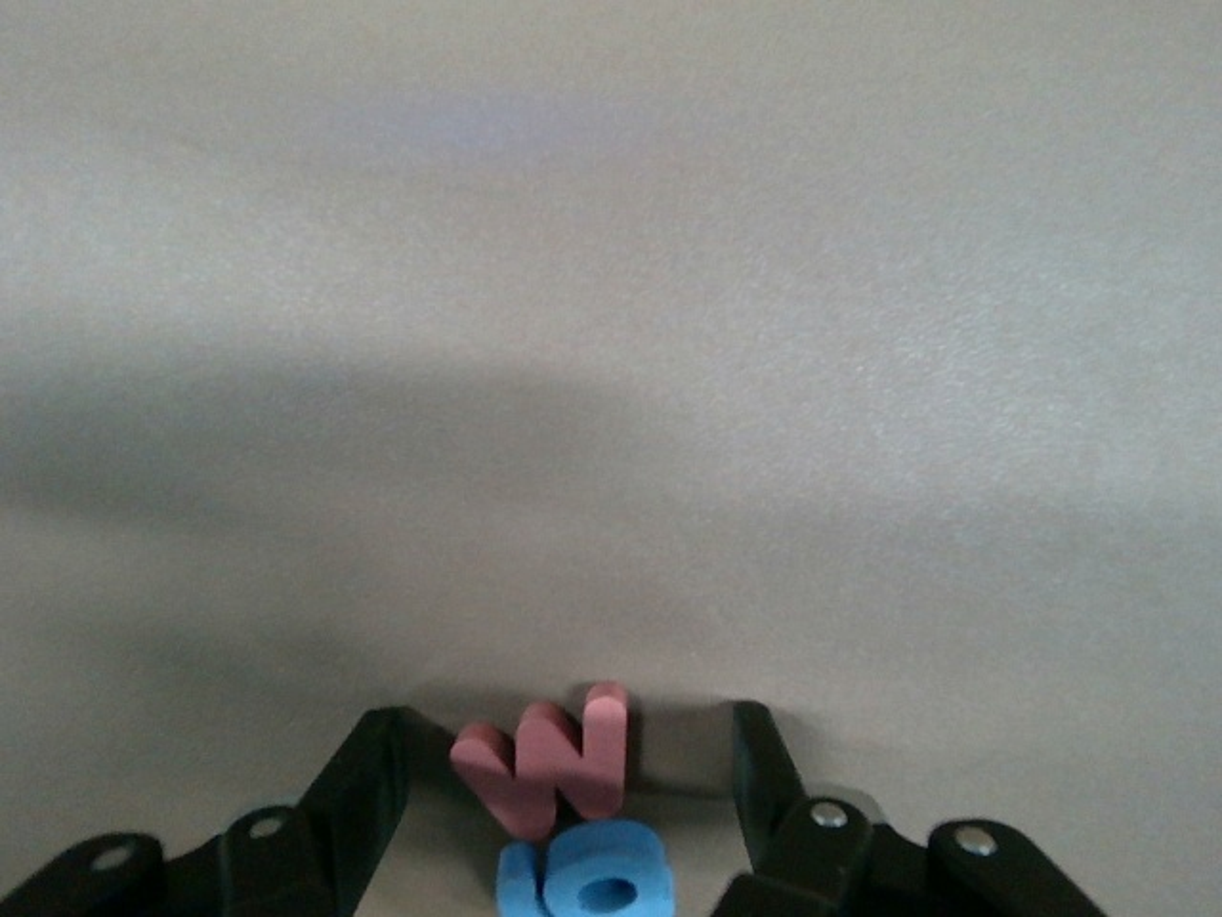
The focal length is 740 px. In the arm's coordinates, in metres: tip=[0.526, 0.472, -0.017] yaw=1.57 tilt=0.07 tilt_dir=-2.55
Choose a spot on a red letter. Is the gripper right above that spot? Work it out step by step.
Red letter: pixel (548, 767)
Where the gripper would land: (566, 730)
Error right in the image: about -0.001 m
Error up in the image: about 0.000 m
Image right, in the arm's axes = (cos(yaw), sin(yaw)) = (cos(1.57), sin(1.57)) = (0.001, 1.000)
Image up, in the arm's axes = (-sin(yaw), cos(yaw)) = (-1.000, 0.001)
Move = error right * image right + error up * image up = -0.001 * (0.001, 1.000) + 0.000 * (-1.000, 0.001) = (0.000, -0.001) m
Goal = tip + move = (0.526, 0.472) + (0.000, -0.001) = (0.526, 0.471) m
Length of the move = sqrt(0.000^2 + (-0.001)^2) = 0.001 m
Lined up (within 0.02 m)? 0.001 < 0.02, so yes
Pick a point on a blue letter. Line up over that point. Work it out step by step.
Blue letter: pixel (608, 881)
Where the gripper would land: (566, 730)
Error right in the image: about 0.010 m
Error up in the image: about -0.024 m
Image right, in the arm's axes = (cos(yaw), sin(yaw)) = (cos(1.57), sin(1.57)) = (0.001, 1.000)
Image up, in the arm's axes = (-sin(yaw), cos(yaw)) = (-1.000, 0.001)
Move = error right * image right + error up * image up = 0.010 * (0.001, 1.000) + (-0.024) * (-1.000, 0.001) = (0.024, 0.010) m
Goal = tip + move = (0.526, 0.472) + (0.024, 0.010) = (0.550, 0.482) m
Length of the move = sqrt(0.024^2 + 0.010^2) = 0.026 m
Lined up to begin with (within 0.02 m)? 0.026 >= 0.02, so no
